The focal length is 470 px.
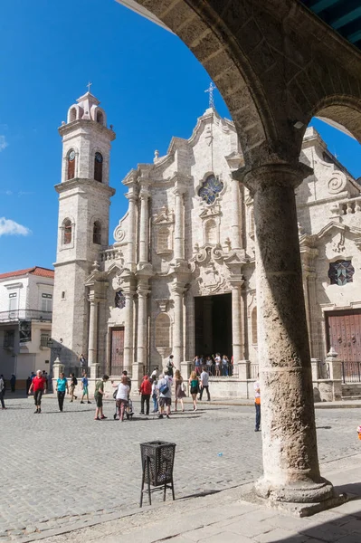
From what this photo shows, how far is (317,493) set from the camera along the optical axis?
4613 millimetres

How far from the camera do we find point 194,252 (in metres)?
26.0

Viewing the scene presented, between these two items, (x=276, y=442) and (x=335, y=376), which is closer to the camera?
(x=276, y=442)

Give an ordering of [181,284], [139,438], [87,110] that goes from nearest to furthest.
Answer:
[139,438] < [181,284] < [87,110]

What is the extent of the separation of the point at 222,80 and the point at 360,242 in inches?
626

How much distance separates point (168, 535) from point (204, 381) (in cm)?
1498

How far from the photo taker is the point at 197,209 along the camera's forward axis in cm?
2645

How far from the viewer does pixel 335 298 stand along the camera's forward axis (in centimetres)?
2052

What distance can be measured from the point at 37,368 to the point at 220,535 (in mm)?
35392

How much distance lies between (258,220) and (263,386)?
189cm

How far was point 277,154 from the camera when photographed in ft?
17.6

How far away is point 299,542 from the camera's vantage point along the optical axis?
381 centimetres

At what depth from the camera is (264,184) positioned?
544 centimetres

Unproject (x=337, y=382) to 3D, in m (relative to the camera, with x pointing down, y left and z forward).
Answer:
(4.07, -5.75, 17.23)

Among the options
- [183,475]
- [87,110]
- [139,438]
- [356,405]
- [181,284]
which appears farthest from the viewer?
[87,110]

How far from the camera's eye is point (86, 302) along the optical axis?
28359mm

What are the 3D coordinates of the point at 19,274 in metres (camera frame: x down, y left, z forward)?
(0.28, 14.26, 41.53)

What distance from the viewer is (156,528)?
14.3 feet

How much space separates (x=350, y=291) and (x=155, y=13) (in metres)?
17.1

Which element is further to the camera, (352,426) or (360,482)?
(352,426)

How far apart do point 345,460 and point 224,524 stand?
389cm

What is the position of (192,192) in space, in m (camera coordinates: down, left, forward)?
(-4.54, -0.67, 26.91)

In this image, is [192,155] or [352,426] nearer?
[352,426]
